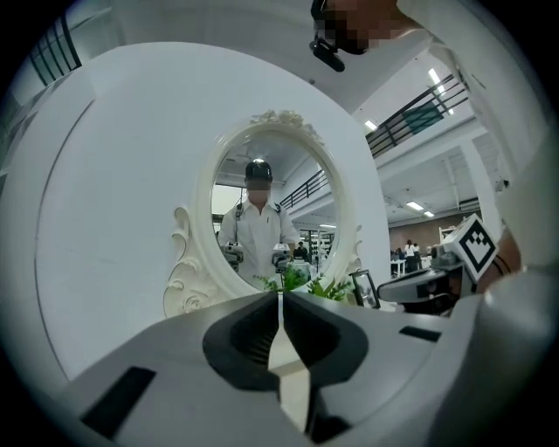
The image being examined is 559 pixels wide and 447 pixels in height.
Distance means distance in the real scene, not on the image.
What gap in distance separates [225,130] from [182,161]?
0.171 m

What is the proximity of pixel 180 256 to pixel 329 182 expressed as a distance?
0.587 m

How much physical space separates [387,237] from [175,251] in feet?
3.232

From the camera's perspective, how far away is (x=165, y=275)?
24.8 cm

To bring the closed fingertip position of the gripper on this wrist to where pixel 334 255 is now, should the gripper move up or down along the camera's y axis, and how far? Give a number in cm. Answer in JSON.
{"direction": "down", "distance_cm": 5.9}

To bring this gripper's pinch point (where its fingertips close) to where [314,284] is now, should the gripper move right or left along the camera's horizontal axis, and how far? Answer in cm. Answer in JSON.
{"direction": "right", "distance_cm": 8.0}

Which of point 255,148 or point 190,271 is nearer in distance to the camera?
point 190,271

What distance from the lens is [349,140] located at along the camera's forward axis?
66.8 centimetres

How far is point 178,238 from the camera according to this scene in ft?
0.882

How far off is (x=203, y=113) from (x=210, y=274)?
52.0cm

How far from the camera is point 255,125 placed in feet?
1.286

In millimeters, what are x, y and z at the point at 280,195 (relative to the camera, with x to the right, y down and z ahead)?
(5, -102, 460)

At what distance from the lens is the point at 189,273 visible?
0.266 meters

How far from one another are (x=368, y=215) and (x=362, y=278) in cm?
32.5

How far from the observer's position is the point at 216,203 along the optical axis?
34.8 centimetres

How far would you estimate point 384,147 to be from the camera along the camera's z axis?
240.6 cm

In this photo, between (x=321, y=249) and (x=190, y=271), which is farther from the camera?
(x=321, y=249)

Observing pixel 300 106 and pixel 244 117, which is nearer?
pixel 244 117

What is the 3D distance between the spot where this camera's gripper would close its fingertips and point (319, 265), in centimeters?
36.1

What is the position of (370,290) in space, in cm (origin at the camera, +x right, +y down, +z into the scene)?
(34.3, 24.8, 40.7)

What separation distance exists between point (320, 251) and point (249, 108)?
23.90 inches

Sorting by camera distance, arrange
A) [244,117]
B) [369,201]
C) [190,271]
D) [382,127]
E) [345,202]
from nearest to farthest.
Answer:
[190,271] → [244,117] → [345,202] → [369,201] → [382,127]

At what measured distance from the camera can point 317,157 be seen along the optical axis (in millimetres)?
528

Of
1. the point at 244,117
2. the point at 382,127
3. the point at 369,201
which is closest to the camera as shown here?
the point at 244,117

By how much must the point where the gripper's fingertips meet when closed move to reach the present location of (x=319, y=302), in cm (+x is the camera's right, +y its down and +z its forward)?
(2.1, 0.3, -2.5)

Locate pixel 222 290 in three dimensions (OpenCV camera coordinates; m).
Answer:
(-0.137, 0.157, 0.281)

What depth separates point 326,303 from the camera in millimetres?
82
